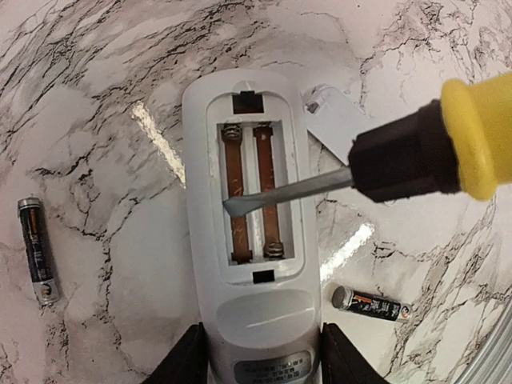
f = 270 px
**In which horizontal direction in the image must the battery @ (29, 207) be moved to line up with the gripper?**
Right.

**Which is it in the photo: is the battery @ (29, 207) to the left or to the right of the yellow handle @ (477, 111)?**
Left.

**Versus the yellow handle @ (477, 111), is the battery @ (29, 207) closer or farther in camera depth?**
Farther.

